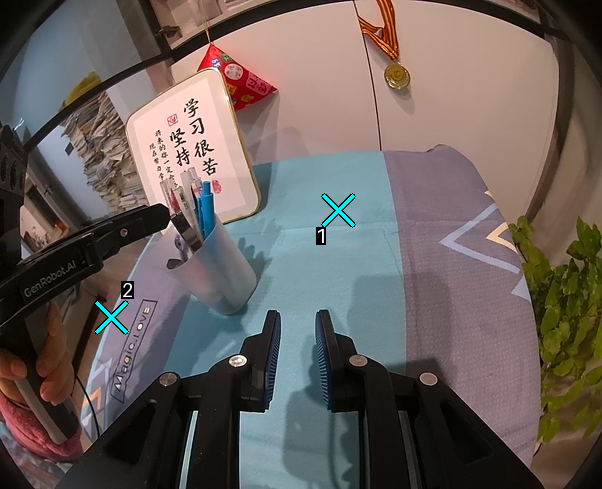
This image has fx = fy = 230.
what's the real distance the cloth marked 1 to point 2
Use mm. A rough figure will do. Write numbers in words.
Four hundred nine millimetres
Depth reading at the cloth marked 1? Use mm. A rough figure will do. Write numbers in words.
Two hundred ninety-six millimetres
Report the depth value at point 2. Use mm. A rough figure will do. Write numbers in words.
Two hundred ninety-one millimetres
